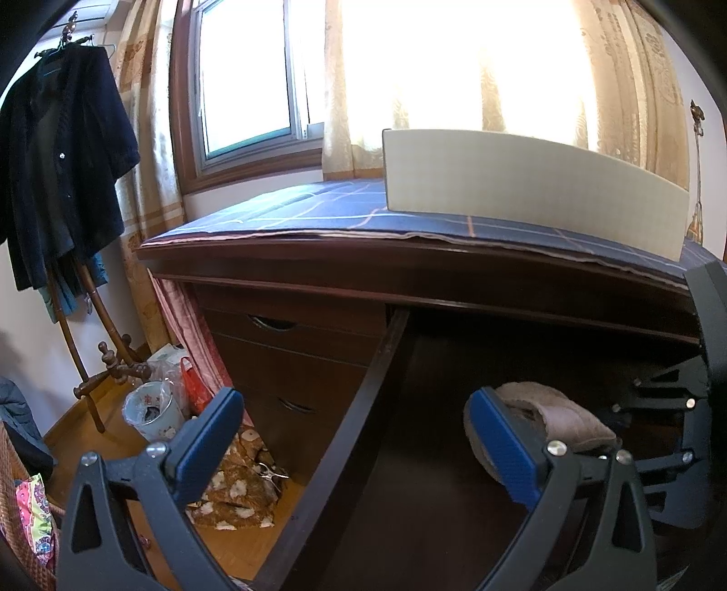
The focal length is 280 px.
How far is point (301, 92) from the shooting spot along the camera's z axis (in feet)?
2.38

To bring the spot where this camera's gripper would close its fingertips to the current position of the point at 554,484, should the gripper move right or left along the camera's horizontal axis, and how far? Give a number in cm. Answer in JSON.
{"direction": "right", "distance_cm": 5.5}

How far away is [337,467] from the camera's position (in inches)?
4.77

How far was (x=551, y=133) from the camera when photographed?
0.46 metres

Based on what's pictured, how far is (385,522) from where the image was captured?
13.8cm

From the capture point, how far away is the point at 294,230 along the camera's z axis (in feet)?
0.72

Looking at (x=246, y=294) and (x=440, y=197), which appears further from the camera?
(x=246, y=294)

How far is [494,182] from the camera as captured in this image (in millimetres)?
216

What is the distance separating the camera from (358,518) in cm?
14.2

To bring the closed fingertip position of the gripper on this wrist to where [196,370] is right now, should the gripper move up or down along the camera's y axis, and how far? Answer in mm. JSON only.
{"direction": "down", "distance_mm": 96}

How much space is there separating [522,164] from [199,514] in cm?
100.7

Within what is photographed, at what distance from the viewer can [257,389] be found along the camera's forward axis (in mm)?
455

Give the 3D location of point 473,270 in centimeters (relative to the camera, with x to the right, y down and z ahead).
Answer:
(7.8, -2.8, 17.4)

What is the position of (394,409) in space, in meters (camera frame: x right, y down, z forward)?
(0.030, 0.077, 0.206)

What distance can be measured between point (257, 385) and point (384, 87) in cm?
75.1

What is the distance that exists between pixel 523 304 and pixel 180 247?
1.155 feet

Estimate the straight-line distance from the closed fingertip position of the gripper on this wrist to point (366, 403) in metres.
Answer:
0.04

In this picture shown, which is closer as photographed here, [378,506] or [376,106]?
[378,506]

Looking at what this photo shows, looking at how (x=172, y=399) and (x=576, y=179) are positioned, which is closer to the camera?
(x=576, y=179)

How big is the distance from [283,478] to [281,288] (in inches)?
27.30

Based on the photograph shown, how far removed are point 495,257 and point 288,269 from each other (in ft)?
0.55

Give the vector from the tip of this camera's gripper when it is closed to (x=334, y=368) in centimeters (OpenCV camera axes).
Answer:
(-2.7, 3.6, 20.8)

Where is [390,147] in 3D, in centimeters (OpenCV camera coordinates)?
(3.3, -16.0, 23.6)

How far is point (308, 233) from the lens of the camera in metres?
0.21

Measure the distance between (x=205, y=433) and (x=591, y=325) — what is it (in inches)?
9.87

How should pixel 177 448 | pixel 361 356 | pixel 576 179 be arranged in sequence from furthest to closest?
pixel 361 356, pixel 576 179, pixel 177 448

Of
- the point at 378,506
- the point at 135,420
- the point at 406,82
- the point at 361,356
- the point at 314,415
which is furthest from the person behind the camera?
the point at 135,420
